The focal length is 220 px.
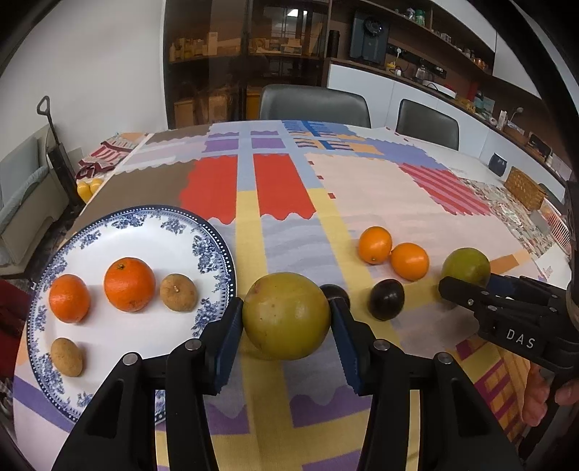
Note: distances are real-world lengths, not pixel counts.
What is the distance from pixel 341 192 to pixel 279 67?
117.2 cm

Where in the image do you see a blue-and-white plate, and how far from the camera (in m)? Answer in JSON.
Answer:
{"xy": [214, 250], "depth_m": 0.172}

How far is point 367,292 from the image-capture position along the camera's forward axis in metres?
0.17

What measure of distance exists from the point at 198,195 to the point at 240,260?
121 millimetres

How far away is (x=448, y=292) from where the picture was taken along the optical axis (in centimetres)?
14.2

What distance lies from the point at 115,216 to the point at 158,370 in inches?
8.18

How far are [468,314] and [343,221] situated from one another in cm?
16.6

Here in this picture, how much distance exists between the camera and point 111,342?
0.11 metres

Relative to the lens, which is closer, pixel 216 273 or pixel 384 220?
pixel 216 273

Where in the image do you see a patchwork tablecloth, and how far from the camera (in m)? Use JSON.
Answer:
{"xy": [362, 188], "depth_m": 0.288}

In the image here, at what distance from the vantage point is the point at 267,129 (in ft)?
1.53

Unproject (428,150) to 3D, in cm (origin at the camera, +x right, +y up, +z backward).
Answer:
(42.3, 28.7, -52.3)

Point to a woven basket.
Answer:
(525,187)

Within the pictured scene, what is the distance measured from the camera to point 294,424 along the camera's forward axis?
9.8 cm

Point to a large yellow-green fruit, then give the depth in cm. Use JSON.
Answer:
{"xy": [286, 315], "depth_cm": 10.1}

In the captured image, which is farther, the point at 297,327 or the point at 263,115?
the point at 263,115

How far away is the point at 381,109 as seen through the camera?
99.5 centimetres

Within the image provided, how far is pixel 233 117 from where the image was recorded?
3.611ft

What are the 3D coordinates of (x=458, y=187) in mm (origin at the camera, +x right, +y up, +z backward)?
(367, 126, -360)

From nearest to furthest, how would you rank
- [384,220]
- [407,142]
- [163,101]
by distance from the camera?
[384,220]
[407,142]
[163,101]

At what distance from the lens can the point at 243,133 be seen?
43.2cm
